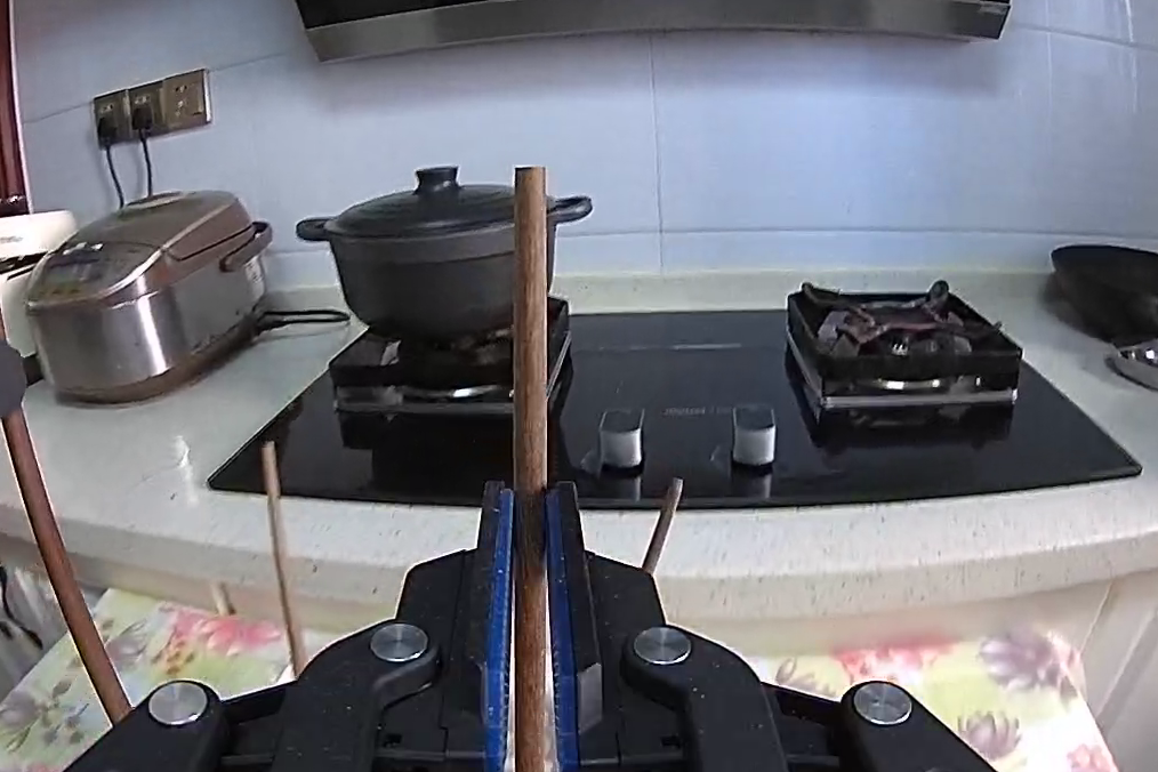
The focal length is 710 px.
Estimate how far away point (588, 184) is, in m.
0.94
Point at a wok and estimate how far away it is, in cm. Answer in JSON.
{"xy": [1128, 294], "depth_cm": 62.0}
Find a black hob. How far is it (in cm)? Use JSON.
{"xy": [704, 380], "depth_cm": 67.9}
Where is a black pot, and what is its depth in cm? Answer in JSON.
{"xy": [424, 263], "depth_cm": 61.1}
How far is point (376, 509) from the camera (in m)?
0.51
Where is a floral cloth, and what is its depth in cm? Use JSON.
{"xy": [1008, 696], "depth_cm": 35.3}
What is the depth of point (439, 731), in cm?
6.7
